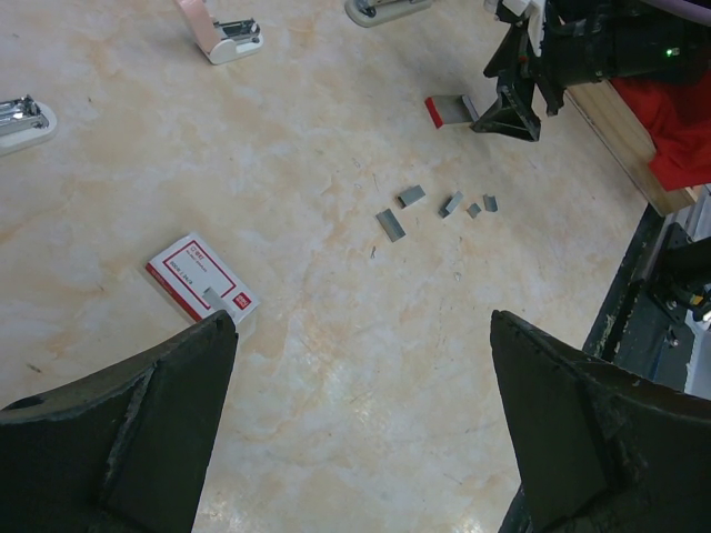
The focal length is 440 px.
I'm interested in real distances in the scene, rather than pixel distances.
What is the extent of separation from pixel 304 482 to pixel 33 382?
172mm

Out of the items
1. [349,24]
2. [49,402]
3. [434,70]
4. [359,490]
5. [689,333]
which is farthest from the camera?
[689,333]

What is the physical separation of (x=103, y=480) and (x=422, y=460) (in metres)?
0.301

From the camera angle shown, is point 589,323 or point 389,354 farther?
point 589,323

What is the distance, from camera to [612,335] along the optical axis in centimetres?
52.1

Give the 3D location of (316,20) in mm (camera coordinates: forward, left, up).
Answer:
(450, 47, 258)

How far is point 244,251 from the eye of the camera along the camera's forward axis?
324 millimetres

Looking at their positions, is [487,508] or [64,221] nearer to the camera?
[64,221]

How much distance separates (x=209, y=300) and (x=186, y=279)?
20 mm

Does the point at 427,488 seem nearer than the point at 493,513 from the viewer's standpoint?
Yes

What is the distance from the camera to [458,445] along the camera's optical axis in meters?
0.358

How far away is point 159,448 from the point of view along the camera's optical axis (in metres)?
0.094

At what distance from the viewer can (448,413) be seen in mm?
364

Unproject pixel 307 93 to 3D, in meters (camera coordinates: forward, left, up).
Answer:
(0.408, 0.051, 0.164)

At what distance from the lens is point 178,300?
283mm

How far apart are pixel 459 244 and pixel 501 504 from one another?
236 millimetres

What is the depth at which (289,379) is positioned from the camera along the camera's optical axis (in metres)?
0.308

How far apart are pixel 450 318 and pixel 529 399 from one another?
29.1 cm

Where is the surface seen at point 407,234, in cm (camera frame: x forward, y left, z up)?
(41.0, -4.3, 3.1)

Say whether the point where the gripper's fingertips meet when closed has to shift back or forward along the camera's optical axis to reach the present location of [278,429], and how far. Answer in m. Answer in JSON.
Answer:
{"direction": "forward", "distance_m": 0.143}

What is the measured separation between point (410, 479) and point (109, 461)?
293mm

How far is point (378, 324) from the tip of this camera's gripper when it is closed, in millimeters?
213

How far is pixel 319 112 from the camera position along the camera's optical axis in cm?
40.7

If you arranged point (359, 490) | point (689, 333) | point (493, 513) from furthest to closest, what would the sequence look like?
point (689, 333)
point (493, 513)
point (359, 490)

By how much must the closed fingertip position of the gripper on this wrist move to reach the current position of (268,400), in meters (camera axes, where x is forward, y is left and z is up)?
(0.146, 0.064, -0.072)

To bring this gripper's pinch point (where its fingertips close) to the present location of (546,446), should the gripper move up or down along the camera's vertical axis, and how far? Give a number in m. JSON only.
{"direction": "down", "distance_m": 0.024}

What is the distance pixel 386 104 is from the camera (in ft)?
1.504
